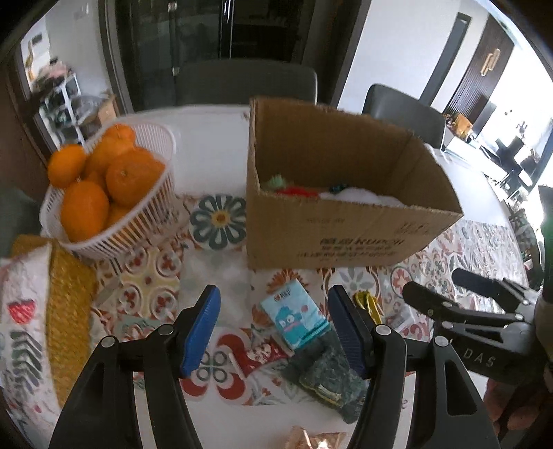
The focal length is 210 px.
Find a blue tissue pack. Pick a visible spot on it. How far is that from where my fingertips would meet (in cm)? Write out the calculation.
Where the fingertips would meet: pixel (273, 290), depth ≈ 13.1 cm
Blue tissue pack: pixel (293, 318), depth ≈ 22.1 cm
Ahead = object depth - fingertip depth = 22.1 - 13.1 = 9.0 cm
Right of the fingertips ≈ 2.2 cm
Down from the fingertips ≈ 5.7 cm
Straight-line distance = sqrt(ahead^2 + right^2 + down^2) = sqrt(9.0^2 + 2.2^2 + 5.7^2) = 10.9 cm
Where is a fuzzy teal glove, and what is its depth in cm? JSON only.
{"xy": [325, 372], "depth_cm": 18.9}
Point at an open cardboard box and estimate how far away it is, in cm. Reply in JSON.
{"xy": [332, 238], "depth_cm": 19.6}
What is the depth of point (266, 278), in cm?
26.7
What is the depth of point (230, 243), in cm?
28.5
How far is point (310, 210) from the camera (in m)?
0.15
